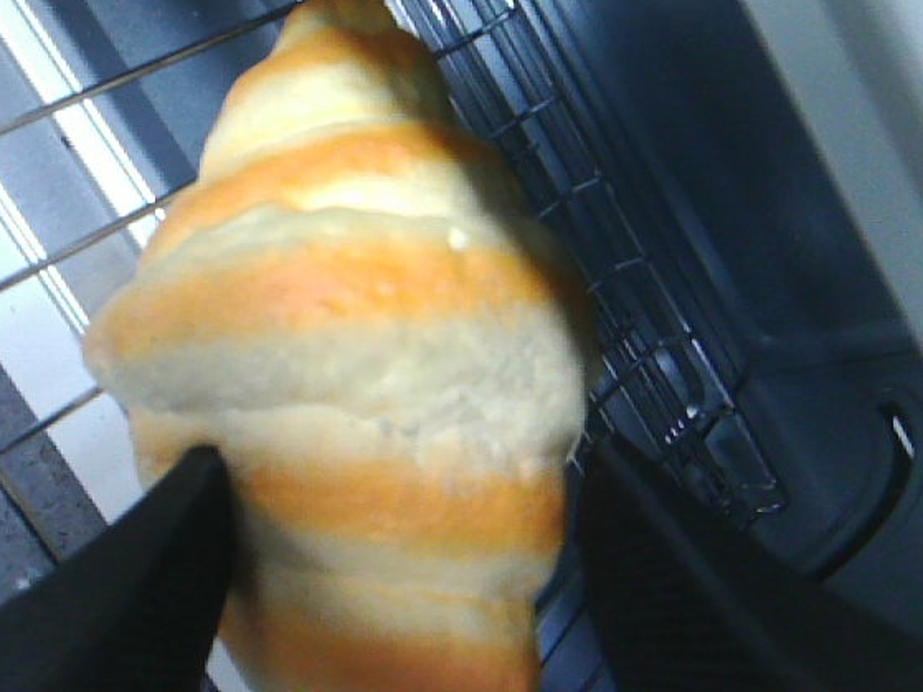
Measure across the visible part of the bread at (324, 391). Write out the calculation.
True span ≈ 7.0 cm
Endpoints: (146, 479), (574, 268)
Span in the image = √((574 - 146)² + (479 - 268)²) = 477 px
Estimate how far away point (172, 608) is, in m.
0.090
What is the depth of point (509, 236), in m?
0.113
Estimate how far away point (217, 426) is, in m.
0.111
